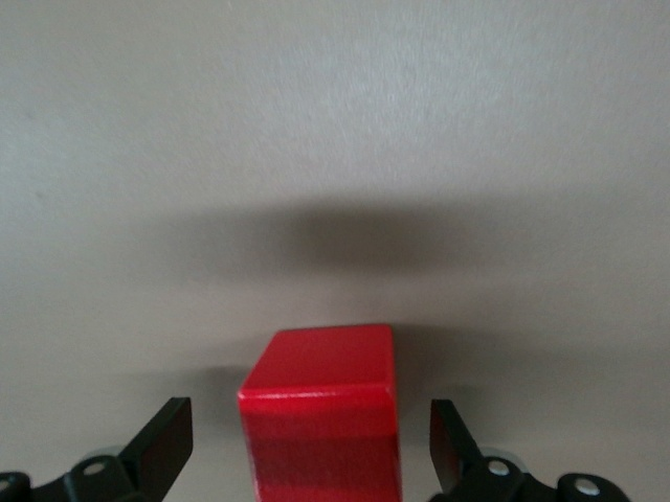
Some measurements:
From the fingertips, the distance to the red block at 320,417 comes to 0.05 m.
